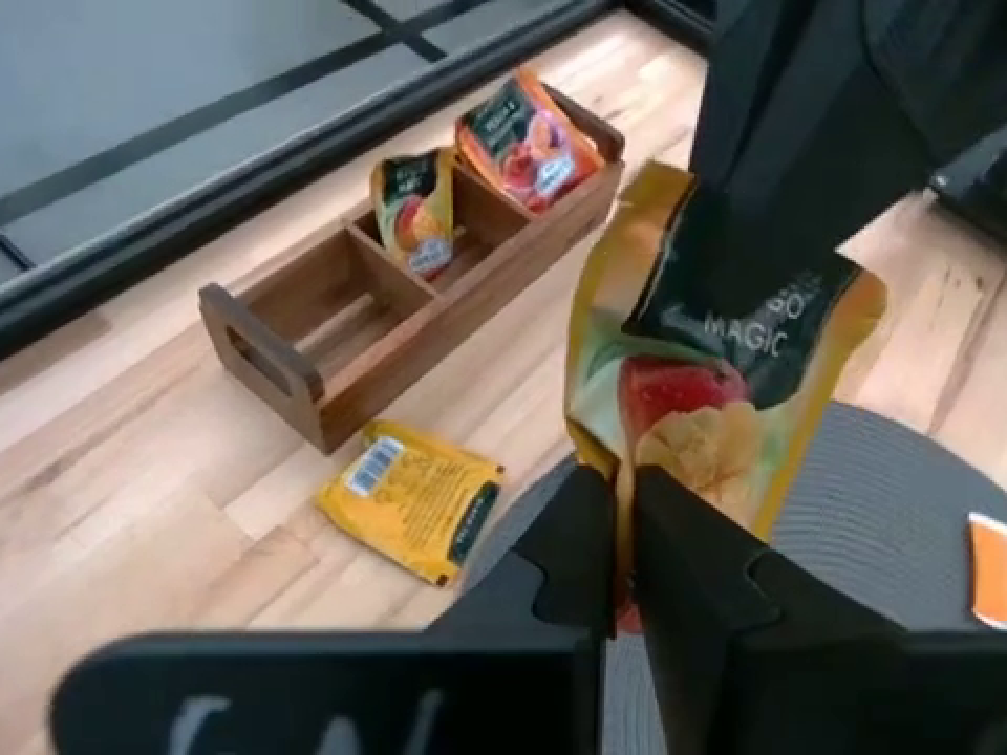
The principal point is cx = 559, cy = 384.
Where would the yellow sachet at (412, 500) be in the camera's coordinate system (x right, y up, z backward)? Give x, y, z in centimetres.
[-6.9, -5.5, -31.9]
